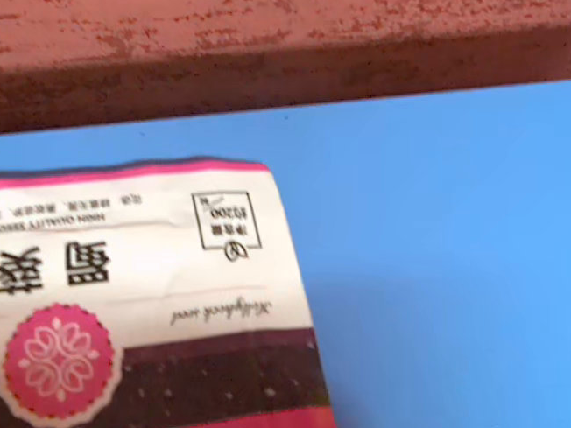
Query: Point <145, 349> to point <138, 52>, how far? [inches]
Result: 8.8 inches
Query: Point <258, 86> to point <225, 232>, how far? [inches]
Result: 9.2 inches
Query: Point <502, 19> to point <303, 228>, how far? [inches]
Result: 10.7 inches
Query: How much distance separates the camera from point <258, 86>? [inches]
Result: 14.1 inches
Query: How far off is point <293, 256> from whoever took this picture? [inches]
Result: 5.5 inches
Query: Tell me the distance from the viewpoint to point <303, 228>. [inches]
Result: 5.7 inches
Query: Range to point <138, 52>? [inches]
Result: 12.2 inches
